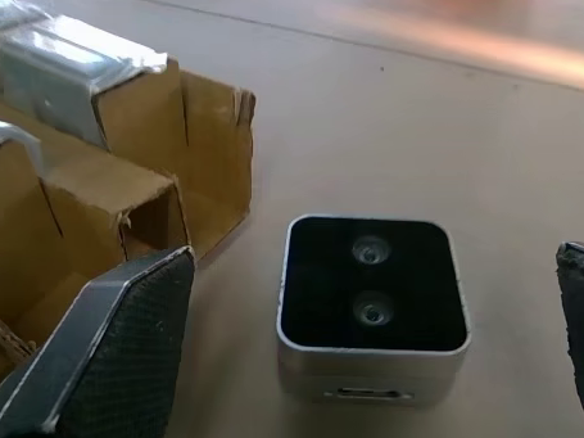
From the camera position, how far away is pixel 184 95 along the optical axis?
141mm

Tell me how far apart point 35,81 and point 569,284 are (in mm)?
136

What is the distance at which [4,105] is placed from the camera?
0.479 ft

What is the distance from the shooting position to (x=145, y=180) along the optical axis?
0.390 feet

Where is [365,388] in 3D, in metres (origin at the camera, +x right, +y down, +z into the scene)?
(0.016, 0.038, 0.111)

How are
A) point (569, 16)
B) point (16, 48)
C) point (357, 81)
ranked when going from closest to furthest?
point (16, 48) < point (357, 81) < point (569, 16)

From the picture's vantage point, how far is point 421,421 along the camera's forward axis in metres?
0.11

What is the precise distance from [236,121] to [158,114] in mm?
21

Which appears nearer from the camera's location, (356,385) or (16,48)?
(356,385)

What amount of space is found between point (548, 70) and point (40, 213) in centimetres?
22.0

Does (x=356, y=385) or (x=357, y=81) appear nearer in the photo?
(x=356, y=385)

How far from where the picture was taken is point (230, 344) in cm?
12.5

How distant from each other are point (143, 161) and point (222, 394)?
6.5 centimetres

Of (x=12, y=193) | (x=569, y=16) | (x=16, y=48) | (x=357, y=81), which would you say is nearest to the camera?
(x=12, y=193)

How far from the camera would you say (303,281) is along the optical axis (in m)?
0.12

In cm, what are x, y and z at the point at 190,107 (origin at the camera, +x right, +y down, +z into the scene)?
(-2.8, -3.1, 14.1)

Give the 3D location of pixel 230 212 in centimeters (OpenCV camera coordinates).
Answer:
(-1.8, -0.2, 15.4)

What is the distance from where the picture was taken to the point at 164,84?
0.14 meters

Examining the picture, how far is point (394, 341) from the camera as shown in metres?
0.11

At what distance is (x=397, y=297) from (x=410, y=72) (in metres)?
0.14

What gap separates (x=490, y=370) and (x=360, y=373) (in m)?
0.03

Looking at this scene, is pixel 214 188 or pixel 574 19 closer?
pixel 214 188

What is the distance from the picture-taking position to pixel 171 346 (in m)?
0.09
